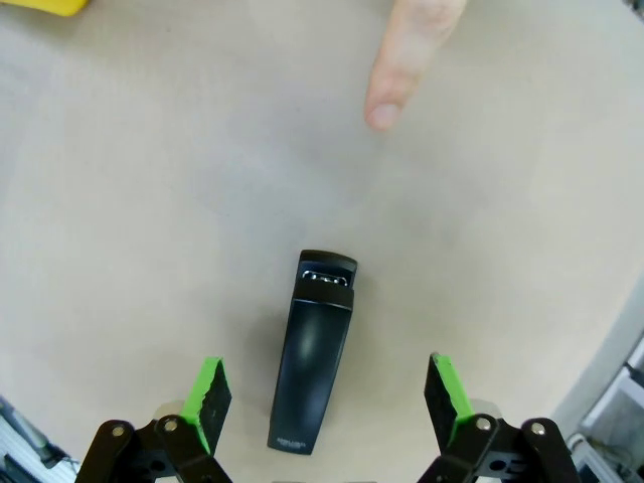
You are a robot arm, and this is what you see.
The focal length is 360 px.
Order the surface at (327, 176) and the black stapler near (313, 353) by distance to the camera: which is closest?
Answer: the black stapler near (313, 353)
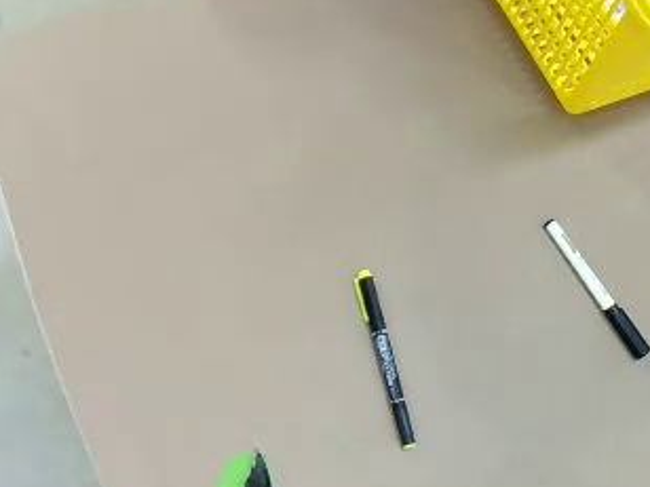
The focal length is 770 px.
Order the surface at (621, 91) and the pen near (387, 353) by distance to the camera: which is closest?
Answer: the pen near (387, 353)
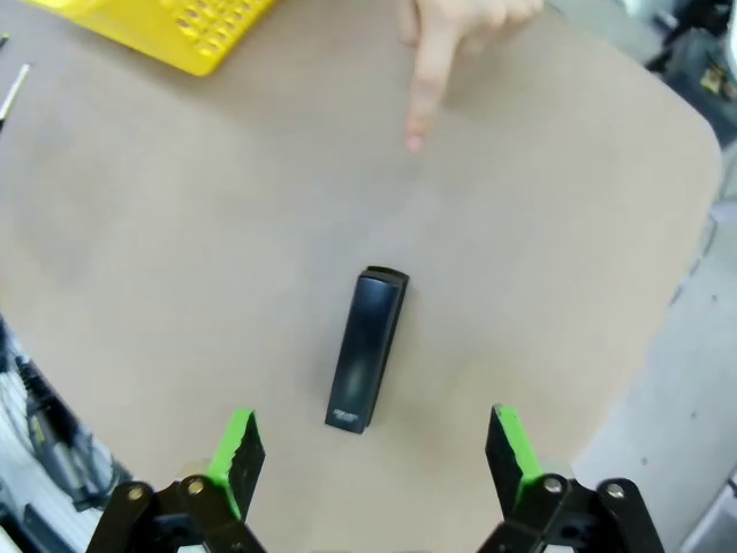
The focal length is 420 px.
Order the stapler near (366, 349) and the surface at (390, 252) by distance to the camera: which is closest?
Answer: the stapler near (366, 349)
